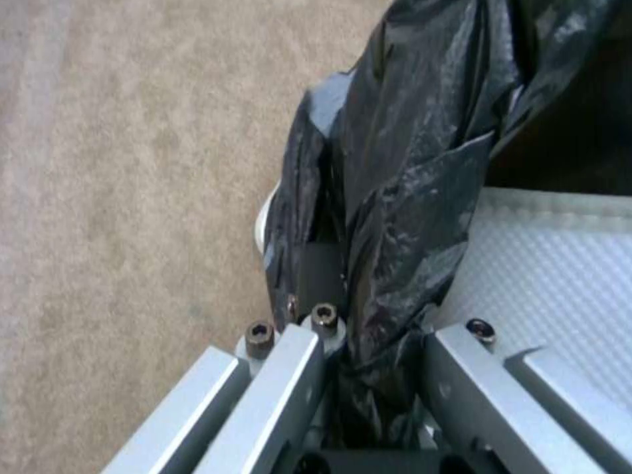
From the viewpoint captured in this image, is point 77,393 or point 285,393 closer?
point 285,393

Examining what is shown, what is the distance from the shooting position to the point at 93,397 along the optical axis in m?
0.381

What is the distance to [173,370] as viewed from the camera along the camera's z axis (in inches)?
15.83

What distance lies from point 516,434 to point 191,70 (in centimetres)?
74.2

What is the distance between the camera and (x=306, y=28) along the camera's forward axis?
2.580ft

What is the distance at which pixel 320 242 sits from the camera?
0.119 metres

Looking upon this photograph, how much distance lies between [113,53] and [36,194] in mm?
302

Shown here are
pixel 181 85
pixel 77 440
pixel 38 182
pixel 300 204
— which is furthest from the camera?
pixel 181 85

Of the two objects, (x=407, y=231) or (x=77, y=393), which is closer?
(x=407, y=231)

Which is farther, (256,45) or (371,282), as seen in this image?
(256,45)

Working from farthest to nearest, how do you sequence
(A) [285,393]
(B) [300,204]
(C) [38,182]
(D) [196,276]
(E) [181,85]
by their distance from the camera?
1. (E) [181,85]
2. (C) [38,182]
3. (D) [196,276]
4. (B) [300,204]
5. (A) [285,393]

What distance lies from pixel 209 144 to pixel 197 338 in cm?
27.9

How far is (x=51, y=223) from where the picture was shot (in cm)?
48.3

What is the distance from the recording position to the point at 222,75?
2.223ft

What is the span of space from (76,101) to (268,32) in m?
0.413

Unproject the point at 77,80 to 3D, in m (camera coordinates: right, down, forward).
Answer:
(-0.474, -0.234, 0.636)

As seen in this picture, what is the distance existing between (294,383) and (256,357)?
0.021 meters

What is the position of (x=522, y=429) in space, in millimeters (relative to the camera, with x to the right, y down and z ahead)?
(40, 28, 63)

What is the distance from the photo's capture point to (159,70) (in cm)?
66.7

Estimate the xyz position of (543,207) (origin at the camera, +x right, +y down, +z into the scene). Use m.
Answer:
(0.093, -0.009, 0.132)

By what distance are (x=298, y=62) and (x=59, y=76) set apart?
481 mm

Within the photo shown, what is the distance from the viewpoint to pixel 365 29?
80.0 centimetres

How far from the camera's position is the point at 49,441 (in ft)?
1.171
